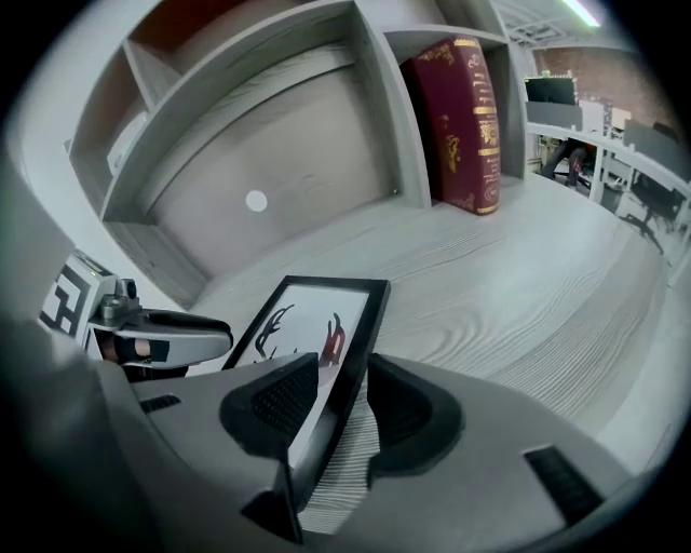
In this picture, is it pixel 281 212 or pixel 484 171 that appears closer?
pixel 484 171

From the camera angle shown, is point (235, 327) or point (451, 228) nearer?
point (451, 228)

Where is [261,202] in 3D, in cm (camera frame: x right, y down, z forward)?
(-18.8, -15.9, 32.4)

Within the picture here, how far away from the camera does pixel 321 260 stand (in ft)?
0.821

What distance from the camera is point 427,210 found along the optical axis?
0.244 m

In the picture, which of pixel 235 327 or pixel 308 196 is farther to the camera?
pixel 308 196

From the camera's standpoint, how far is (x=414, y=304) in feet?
0.467

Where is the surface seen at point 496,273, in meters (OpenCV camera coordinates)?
(0.146, 0.000, 0.125)

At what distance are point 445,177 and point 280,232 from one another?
36.0 cm

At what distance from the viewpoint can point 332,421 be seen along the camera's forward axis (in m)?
0.102

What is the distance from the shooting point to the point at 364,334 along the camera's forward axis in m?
0.130

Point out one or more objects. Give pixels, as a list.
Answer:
- dark red book (470,108)

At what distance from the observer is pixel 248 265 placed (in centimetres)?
36.3

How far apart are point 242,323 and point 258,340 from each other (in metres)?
0.072

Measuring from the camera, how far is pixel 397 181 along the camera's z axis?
310mm

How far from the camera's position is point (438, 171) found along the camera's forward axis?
213mm

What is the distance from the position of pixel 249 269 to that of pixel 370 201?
31.6 centimetres

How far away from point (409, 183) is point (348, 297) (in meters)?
0.237
